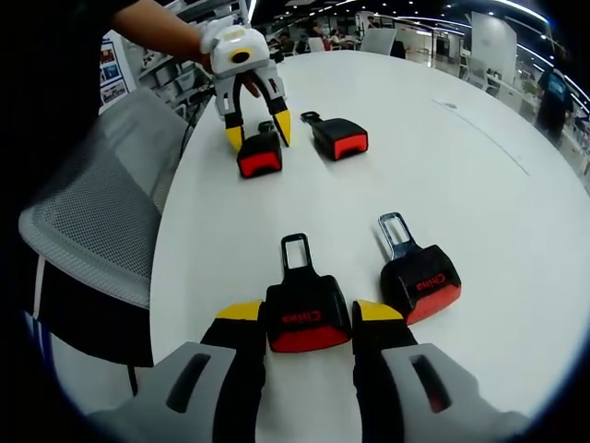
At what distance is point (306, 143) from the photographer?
0.267 metres

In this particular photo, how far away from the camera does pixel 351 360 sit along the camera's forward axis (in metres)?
0.103

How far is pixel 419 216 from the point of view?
164 mm

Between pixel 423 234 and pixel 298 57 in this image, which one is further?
pixel 298 57

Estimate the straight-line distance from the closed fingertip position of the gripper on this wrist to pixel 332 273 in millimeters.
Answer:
35

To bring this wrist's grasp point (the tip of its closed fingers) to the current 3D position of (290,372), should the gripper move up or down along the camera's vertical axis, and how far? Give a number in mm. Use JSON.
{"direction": "down", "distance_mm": 44}

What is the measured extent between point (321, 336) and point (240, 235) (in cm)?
12.3

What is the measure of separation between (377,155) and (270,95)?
16.6 cm

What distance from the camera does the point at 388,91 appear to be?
0.395m

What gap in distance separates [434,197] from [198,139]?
1.444ft

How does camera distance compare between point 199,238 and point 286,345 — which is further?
point 199,238

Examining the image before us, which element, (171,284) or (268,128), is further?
(268,128)

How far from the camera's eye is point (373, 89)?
1.342 feet

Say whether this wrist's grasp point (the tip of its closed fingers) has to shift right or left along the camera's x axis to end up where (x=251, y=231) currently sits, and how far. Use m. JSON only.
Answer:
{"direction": "left", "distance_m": 0.052}

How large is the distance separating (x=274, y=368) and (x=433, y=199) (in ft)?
0.701

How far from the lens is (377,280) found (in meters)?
0.137

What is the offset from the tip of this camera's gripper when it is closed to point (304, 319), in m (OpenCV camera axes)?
(-0.002, -0.004, -0.025)

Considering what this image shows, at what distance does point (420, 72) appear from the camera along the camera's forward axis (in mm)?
570

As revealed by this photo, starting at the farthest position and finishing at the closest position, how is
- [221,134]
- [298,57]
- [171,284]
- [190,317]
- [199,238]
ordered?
[298,57], [221,134], [199,238], [171,284], [190,317]

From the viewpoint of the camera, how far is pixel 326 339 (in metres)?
0.094

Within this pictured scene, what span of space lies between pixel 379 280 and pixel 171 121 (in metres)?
0.529

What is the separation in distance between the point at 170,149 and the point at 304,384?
0.467 meters

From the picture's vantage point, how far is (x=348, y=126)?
0.220m

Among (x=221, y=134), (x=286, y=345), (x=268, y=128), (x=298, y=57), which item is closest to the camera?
(x=286, y=345)

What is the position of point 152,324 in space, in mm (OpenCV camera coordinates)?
(-148, 106, 131)

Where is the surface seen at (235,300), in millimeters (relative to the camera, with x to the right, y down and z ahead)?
(-53, 67, 143)

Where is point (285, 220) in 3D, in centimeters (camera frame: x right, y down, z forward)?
(-1.4, 0.2, 18.6)
